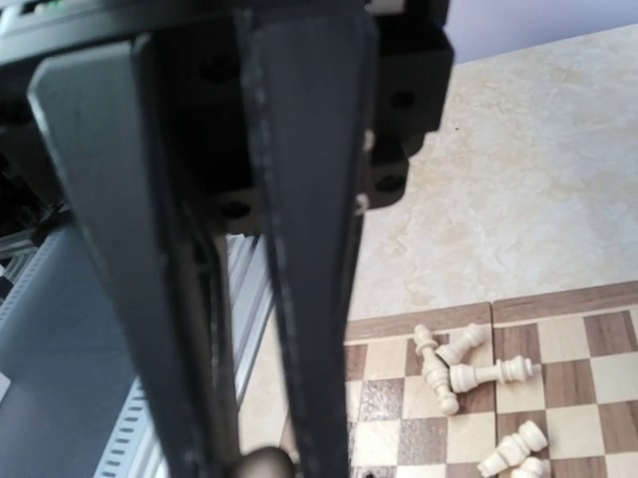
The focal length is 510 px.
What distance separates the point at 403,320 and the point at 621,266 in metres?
0.166

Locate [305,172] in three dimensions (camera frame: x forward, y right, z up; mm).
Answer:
(71, -1, 9)

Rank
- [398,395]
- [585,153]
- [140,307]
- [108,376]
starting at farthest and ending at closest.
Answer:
[108,376] > [585,153] > [398,395] > [140,307]

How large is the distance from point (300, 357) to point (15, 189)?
101.3 cm

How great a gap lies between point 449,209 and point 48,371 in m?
0.475

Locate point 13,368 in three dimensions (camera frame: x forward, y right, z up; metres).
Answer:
(0.574, -0.378, -0.163)

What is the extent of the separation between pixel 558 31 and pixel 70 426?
0.735m

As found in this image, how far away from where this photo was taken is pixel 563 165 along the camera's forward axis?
0.435 metres

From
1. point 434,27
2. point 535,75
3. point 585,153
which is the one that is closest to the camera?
point 434,27

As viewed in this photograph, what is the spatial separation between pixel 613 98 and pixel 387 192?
459 millimetres

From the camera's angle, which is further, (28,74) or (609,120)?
(609,120)

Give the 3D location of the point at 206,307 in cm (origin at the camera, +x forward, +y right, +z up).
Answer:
(10.4, -2.2, -1.4)

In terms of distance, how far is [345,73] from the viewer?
7.4cm

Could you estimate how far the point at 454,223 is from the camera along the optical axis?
1.458 feet

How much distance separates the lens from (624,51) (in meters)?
0.515

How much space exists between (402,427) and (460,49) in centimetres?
53.4

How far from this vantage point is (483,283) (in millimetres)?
384

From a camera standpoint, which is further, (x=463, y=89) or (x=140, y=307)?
(x=463, y=89)

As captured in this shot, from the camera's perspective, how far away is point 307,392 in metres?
0.067

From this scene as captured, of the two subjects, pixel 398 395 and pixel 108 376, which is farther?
pixel 108 376

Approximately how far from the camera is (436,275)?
41.1 cm

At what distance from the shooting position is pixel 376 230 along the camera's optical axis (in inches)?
18.96

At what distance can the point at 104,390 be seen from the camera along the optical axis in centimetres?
47.5
